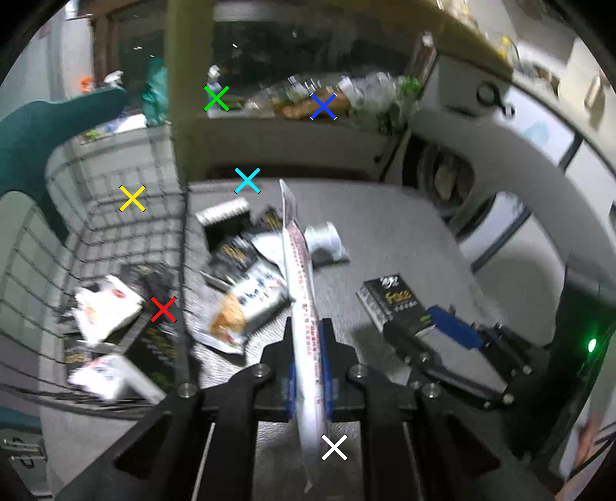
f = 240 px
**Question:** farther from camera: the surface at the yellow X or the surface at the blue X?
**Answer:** The surface at the blue X is the farther one.

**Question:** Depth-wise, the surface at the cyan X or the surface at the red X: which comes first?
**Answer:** The surface at the red X is nearer the lens.

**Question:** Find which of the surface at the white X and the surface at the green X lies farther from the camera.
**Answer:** The farther one is the surface at the green X.

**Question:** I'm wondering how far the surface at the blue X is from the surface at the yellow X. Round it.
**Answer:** I'd say 76 centimeters.

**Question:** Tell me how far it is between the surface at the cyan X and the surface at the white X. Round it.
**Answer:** Roughly 38 centimeters.

